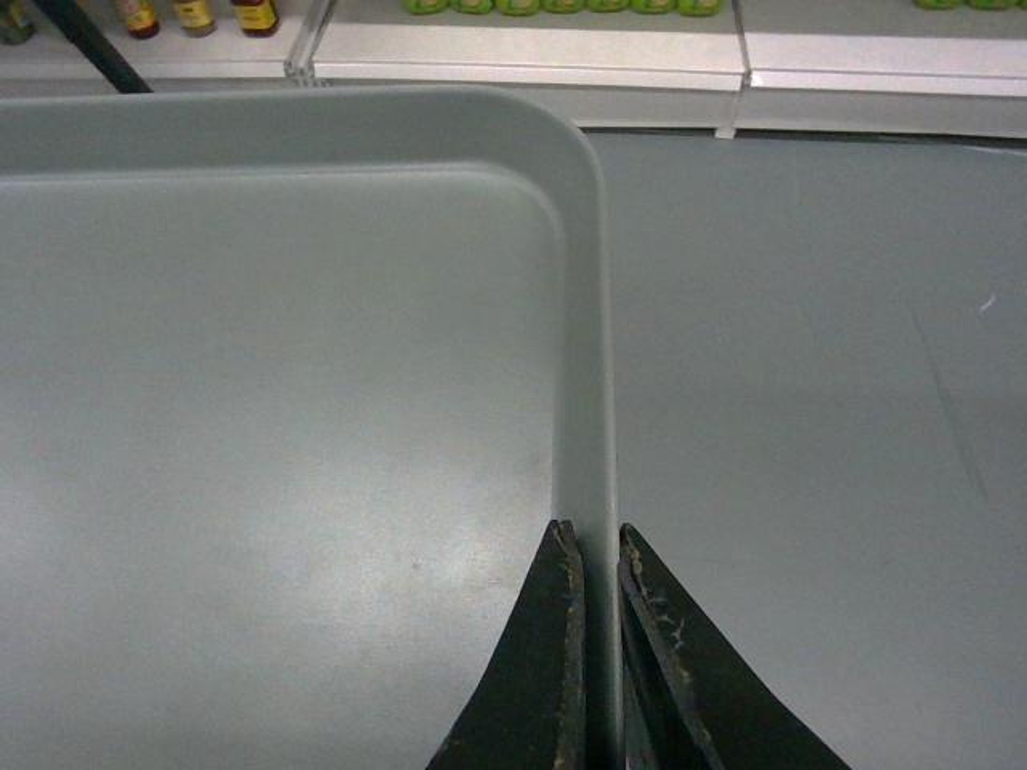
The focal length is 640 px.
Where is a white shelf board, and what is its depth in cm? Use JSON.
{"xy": [440, 47], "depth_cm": 131.7}
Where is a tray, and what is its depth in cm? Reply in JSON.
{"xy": [305, 337], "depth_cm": 12.8}
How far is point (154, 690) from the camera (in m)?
0.098
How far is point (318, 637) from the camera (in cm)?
10.1
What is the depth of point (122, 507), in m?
0.112
